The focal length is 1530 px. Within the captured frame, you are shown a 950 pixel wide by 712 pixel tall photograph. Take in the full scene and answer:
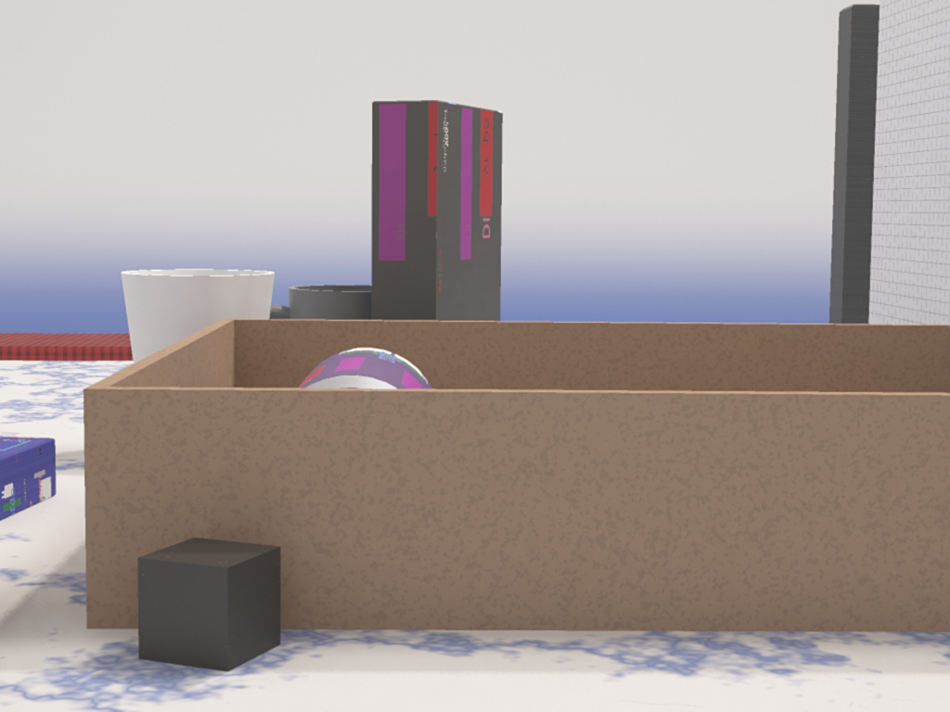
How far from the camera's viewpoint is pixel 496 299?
2.896 ft

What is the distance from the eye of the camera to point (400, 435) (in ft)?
1.55

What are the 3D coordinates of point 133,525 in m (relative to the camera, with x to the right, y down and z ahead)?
(-0.105, 0.052, 0.473)

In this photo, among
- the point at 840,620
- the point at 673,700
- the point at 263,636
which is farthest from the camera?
the point at 840,620

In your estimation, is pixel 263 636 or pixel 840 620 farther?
pixel 840 620

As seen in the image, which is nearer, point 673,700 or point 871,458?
point 673,700

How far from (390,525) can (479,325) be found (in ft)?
0.98

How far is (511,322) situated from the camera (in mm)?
764

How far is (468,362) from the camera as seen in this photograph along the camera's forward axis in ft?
2.51

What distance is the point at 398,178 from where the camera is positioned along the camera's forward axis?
0.80m

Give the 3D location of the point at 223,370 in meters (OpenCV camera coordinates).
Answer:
(-0.119, 0.007, 0.725)

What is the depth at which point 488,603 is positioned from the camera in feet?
1.57

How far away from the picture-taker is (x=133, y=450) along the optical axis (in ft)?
1.55

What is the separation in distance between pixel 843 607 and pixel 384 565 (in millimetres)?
144

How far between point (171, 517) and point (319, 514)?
0.150ft

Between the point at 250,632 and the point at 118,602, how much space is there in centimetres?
5.6

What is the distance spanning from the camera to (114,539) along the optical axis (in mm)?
474

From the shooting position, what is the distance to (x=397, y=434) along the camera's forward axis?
0.47 meters

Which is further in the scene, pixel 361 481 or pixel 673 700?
pixel 361 481

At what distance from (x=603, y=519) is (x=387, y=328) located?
0.31 metres

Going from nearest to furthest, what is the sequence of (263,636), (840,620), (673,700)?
(673,700) < (263,636) < (840,620)

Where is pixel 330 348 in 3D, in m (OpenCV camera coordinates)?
(-0.072, -0.004, 0.764)

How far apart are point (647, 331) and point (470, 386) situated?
92 millimetres
